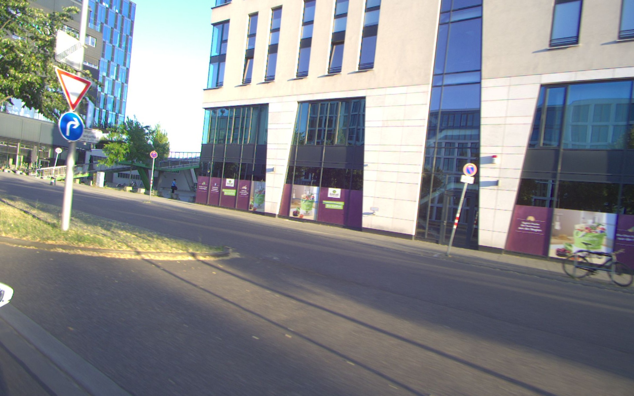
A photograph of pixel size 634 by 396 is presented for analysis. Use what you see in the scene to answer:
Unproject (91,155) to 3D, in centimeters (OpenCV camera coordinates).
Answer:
(-4041, -886, 5801)

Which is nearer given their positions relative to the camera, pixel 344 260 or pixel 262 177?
pixel 344 260

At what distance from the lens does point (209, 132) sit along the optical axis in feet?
77.3

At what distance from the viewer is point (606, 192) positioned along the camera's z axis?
12075 millimetres

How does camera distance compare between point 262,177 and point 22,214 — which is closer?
point 22,214

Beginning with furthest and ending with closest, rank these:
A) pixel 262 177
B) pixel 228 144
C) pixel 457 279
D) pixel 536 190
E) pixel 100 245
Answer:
pixel 228 144 → pixel 262 177 → pixel 536 190 → pixel 457 279 → pixel 100 245

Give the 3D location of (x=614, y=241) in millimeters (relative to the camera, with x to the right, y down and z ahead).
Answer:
(10826, 1210, 11917)

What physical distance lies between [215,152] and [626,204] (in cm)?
2197

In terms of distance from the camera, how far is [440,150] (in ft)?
59.7

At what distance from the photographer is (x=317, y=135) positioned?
1876cm

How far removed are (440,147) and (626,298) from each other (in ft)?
29.0

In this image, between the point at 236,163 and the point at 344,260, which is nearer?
the point at 344,260

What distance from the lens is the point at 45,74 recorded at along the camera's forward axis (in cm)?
905

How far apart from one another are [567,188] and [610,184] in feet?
4.25

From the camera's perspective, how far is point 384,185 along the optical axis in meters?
16.4

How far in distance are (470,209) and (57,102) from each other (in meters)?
15.8

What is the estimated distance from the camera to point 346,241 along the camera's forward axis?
1304cm

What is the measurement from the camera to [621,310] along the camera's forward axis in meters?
6.83

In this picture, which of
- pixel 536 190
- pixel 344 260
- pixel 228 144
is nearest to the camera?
pixel 344 260

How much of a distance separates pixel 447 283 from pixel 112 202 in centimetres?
1871

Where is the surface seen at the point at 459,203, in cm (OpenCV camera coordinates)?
(760, -17, 1759)

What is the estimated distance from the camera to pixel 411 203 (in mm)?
15638

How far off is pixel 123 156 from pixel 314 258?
31.7 metres
